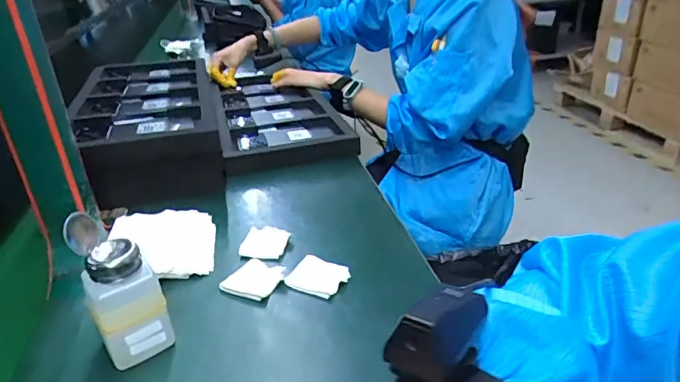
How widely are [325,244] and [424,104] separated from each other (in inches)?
14.97

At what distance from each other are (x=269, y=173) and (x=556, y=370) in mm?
516

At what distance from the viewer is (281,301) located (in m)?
0.471

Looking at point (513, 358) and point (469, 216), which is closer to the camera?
point (513, 358)

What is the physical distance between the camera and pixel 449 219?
923mm

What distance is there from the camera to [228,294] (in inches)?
19.12

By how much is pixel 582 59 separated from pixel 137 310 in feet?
7.669

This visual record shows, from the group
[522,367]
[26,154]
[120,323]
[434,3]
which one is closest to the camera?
[522,367]

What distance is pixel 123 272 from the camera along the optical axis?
381 millimetres

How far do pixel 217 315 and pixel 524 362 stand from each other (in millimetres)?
299

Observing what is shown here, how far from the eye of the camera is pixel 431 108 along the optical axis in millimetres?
829

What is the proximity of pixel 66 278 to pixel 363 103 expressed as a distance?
630 mm

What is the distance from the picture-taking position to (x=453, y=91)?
31.96 inches

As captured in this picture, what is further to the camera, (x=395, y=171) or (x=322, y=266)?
(x=395, y=171)

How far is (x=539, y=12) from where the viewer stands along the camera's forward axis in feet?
7.188

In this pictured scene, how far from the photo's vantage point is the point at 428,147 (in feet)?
3.021

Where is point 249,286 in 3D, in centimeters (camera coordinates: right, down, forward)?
(-9.1, 9.6, 47.9)

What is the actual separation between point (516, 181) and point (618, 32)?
129.0 centimetres

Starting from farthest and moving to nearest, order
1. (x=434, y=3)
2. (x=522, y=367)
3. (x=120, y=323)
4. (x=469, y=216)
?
1. (x=469, y=216)
2. (x=434, y=3)
3. (x=120, y=323)
4. (x=522, y=367)

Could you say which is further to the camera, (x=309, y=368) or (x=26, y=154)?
(x=26, y=154)

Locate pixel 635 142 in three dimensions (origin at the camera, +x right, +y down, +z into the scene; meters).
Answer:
(1.236, -0.202, 1.992)

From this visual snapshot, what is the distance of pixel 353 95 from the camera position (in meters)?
0.927

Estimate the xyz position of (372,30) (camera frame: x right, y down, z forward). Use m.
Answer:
(0.070, -0.342, 1.013)
